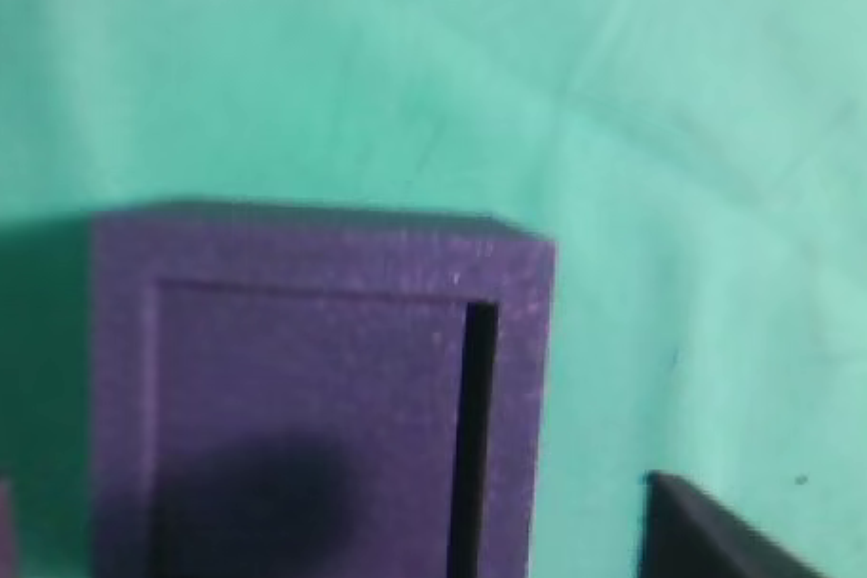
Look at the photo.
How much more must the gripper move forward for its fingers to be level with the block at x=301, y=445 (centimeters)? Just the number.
4.8
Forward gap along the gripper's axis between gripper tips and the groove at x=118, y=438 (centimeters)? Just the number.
4.9
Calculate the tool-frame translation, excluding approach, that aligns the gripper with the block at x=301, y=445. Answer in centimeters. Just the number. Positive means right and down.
-0.3, 3.1
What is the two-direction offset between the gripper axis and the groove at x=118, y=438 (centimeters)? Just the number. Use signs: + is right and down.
-3.7, 2.9
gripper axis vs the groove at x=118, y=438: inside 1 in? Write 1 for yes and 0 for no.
0
